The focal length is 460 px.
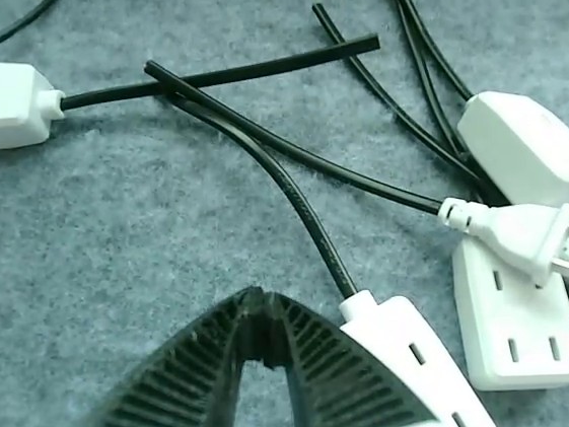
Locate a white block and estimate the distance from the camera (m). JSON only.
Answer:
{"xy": [532, 151], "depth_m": 0.148}

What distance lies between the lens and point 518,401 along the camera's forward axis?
0.147 metres

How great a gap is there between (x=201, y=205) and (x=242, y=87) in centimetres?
5.8

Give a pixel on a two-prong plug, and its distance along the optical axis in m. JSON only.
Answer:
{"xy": [530, 237], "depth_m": 0.135}

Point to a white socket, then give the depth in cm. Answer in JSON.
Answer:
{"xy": [414, 363], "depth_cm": 13.7}

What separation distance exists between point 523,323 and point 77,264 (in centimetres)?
15.6

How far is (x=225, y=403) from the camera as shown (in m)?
0.093

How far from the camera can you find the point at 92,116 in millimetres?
200

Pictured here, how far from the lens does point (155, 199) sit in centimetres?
18.3

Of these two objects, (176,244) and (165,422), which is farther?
(176,244)

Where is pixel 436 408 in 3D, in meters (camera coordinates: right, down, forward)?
(0.044, 0.057, 0.131)

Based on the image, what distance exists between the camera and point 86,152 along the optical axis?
19.4 centimetres

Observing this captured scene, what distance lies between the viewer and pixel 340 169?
0.584 ft

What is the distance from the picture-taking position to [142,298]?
16.9cm

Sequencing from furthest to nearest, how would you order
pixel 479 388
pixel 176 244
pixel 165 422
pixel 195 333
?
1. pixel 176 244
2. pixel 479 388
3. pixel 195 333
4. pixel 165 422

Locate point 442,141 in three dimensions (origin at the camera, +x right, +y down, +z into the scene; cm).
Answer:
(6.5, -3.0, 18.6)

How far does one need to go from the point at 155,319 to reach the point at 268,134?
0.082 metres

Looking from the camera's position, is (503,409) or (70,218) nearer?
(503,409)

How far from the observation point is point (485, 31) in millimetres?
204
